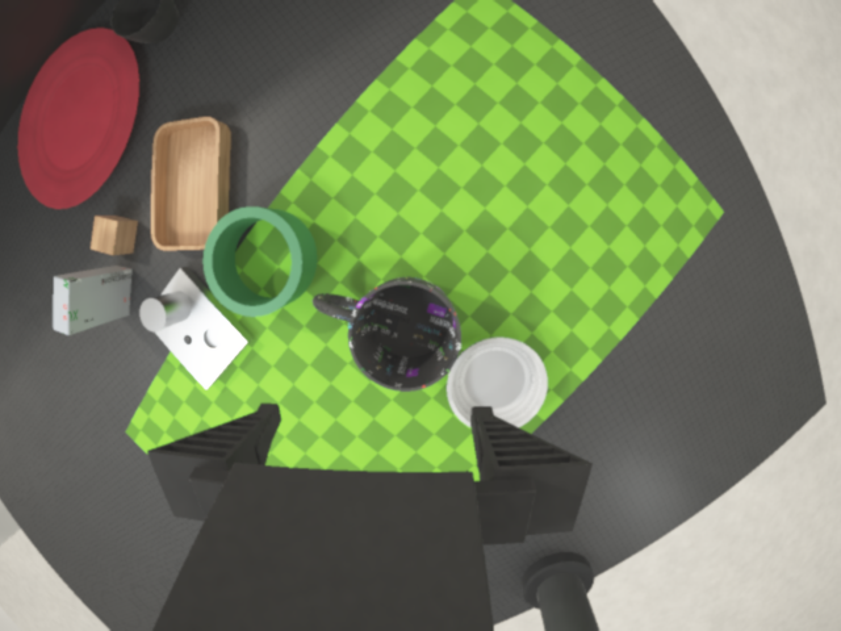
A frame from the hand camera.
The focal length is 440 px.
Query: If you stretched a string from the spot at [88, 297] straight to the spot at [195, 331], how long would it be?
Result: 11.7 cm
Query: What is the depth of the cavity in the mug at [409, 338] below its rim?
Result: 6.8 cm
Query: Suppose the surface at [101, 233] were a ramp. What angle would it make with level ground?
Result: 0°
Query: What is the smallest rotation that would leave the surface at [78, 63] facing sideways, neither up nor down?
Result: 72°
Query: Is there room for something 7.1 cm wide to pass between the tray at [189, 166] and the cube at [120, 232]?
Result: Nope
